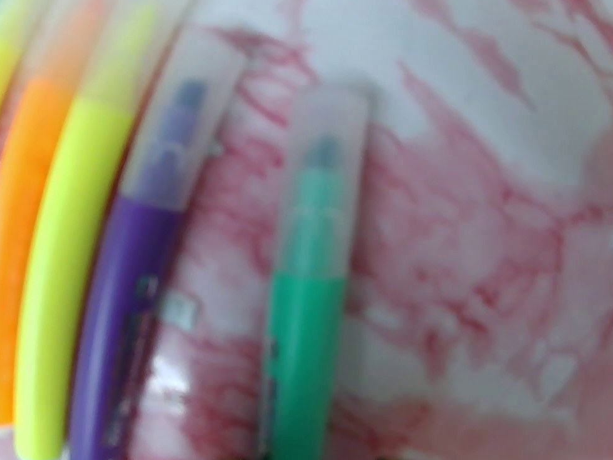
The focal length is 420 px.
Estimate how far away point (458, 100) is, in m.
0.084
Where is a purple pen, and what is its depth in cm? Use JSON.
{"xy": [125, 300], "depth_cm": 7.8}
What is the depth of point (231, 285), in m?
0.091
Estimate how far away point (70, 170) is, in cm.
7.3
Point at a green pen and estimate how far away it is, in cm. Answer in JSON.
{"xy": [307, 350], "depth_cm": 8.1}
